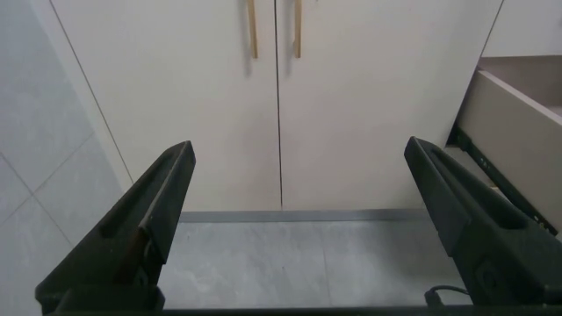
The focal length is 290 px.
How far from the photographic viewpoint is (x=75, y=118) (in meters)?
0.616

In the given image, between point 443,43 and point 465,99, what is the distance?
160mm

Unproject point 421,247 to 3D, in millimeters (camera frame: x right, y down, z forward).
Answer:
(439, 269, 880)

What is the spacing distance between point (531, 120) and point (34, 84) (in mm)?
877

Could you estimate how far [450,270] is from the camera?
2.713 feet

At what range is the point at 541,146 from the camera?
1.526 ft

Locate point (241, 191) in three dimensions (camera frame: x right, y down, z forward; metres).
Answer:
(-0.108, 0.087, 0.824)

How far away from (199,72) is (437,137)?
22.84 inches

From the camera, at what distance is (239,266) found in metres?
0.854

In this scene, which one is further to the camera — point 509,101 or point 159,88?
point 159,88

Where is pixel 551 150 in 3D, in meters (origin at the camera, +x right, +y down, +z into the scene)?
(0.434, -0.017, 0.450)

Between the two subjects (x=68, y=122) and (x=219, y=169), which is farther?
(x=219, y=169)

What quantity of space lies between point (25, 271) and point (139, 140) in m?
0.335

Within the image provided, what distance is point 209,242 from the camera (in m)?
0.920

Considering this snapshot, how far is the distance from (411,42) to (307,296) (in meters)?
0.671

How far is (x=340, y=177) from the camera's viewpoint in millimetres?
793

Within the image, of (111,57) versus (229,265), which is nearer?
(111,57)

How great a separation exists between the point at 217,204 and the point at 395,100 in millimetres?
560

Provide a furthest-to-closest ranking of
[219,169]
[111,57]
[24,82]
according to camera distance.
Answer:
1. [219,169]
2. [111,57]
3. [24,82]

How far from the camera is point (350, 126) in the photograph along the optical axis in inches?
26.91

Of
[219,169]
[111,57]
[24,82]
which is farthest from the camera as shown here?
[219,169]

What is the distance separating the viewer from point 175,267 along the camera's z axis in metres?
0.853

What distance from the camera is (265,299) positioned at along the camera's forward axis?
776 mm
